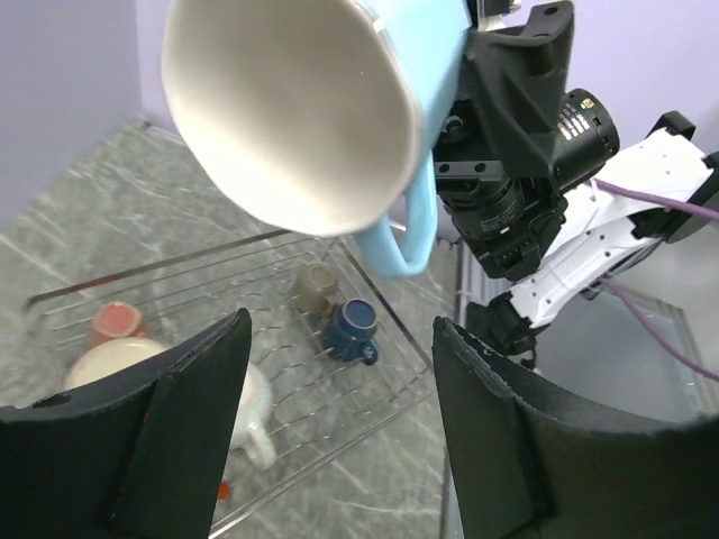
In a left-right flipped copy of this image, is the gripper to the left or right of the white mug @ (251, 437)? left
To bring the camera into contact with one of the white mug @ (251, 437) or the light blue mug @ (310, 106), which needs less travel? the light blue mug
